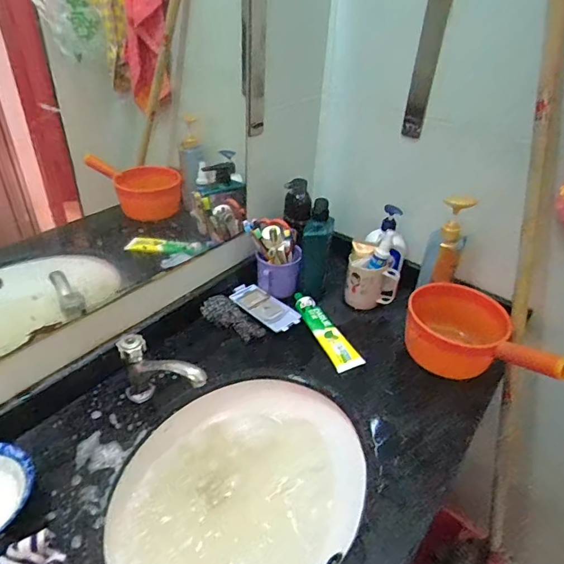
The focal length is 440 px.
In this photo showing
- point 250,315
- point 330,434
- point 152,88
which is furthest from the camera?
point 152,88

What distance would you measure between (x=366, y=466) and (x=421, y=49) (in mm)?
691

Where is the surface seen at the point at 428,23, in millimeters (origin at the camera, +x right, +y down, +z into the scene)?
(246, -436, 740)

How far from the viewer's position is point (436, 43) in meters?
0.729

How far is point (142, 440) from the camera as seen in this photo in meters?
0.656

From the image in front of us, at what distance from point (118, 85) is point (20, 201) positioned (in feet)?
4.007

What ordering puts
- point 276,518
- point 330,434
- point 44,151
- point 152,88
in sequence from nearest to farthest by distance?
point 276,518 < point 330,434 < point 152,88 < point 44,151

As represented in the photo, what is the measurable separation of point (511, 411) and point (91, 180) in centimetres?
160.0

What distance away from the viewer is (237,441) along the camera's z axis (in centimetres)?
74.8

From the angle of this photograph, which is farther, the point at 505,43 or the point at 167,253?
the point at 167,253

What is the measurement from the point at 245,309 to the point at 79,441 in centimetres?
36.6

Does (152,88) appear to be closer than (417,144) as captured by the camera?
No

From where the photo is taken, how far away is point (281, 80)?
101.5 centimetres

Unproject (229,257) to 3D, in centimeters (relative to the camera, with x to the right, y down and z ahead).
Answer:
(-13.5, -6.2, 112.8)

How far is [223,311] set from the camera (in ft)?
2.792

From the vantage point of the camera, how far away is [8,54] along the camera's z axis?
188.4cm

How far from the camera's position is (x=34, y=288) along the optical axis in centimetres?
101.3

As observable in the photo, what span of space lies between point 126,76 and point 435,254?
0.933 metres

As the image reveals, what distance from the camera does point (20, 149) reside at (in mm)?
2048

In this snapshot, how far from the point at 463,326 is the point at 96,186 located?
1.464m

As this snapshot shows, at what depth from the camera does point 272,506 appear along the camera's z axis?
0.662 meters

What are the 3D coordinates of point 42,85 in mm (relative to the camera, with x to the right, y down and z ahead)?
(-1107, -908, 2030)

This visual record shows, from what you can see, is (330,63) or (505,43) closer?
(505,43)
